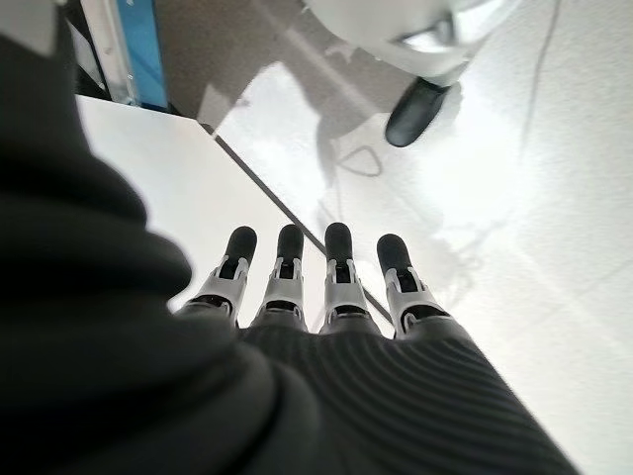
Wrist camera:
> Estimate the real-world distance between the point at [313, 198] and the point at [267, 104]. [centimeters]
21.1
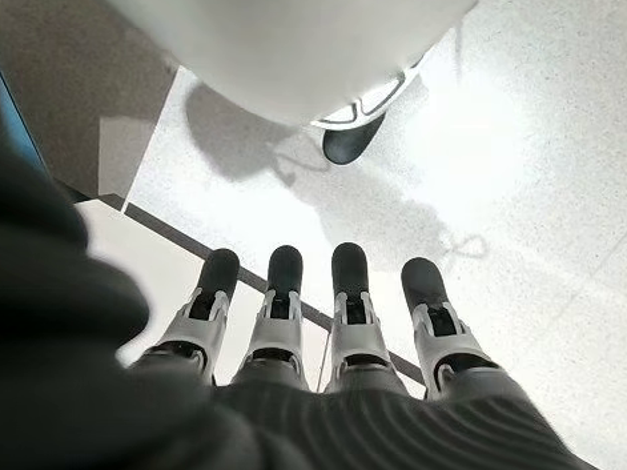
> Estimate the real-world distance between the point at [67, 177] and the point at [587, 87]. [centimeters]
79.8
